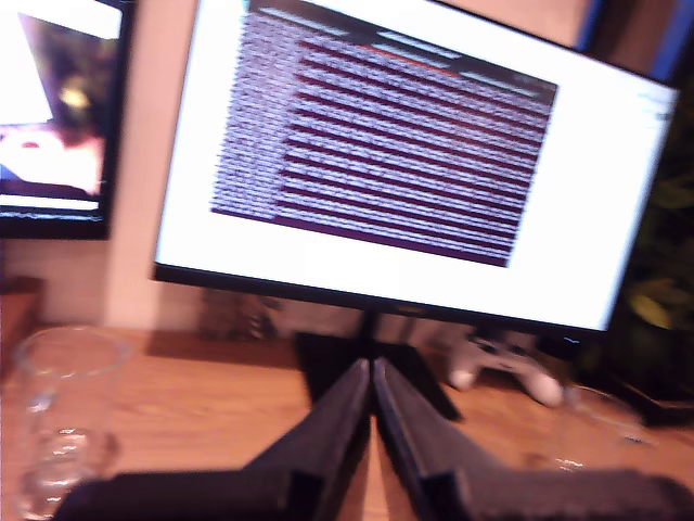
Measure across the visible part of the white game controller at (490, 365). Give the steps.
Physical span ≈ 14.3 cm
Edge pixels: (450, 358), (552, 377)
Span in the image = sqrt((552 - 450)^2 + (377 - 358)^2) = 104 px
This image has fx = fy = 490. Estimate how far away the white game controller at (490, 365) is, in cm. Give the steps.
Distance from the camera = focal length * physical span / span in the image = 490 * 14.3 / 104 = 67.4 cm
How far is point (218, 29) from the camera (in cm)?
43.7
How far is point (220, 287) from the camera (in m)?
0.489
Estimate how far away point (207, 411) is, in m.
0.473
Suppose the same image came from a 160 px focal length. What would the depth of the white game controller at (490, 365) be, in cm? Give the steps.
Distance from the camera = focal length * physical span / span in the image = 160 * 14.3 / 104 = 22.0 cm
